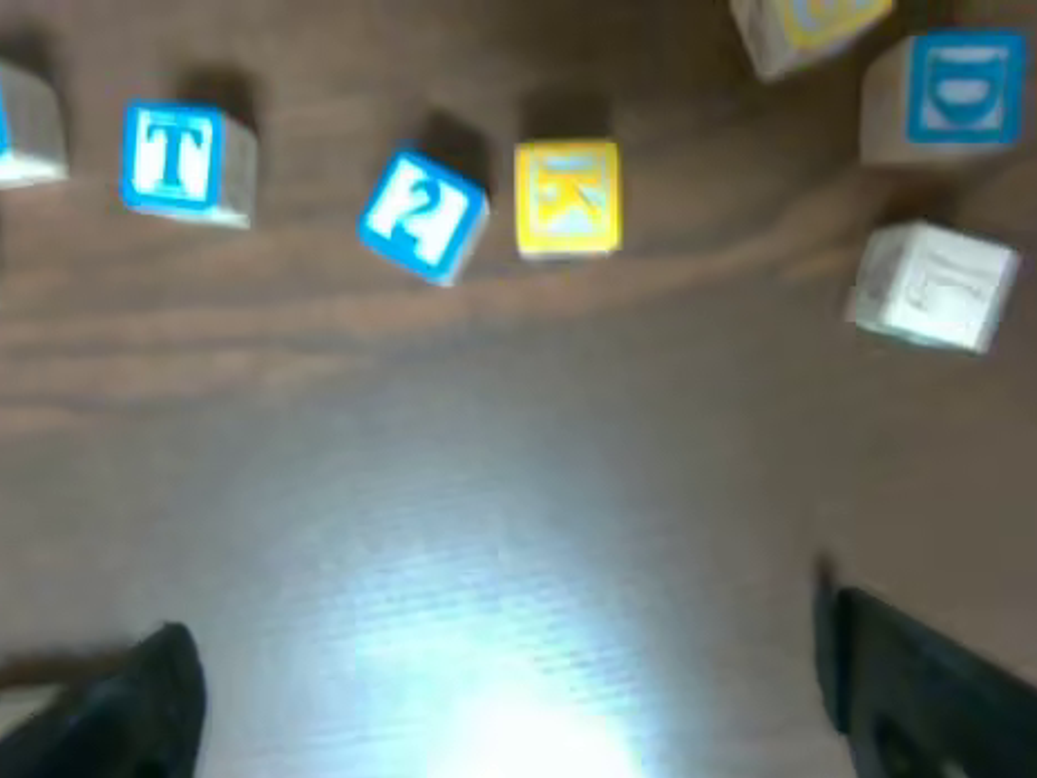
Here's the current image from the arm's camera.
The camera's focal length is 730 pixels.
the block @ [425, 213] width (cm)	3.4
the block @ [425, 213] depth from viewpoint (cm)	22.0
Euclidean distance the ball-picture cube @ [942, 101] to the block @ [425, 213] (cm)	15.5
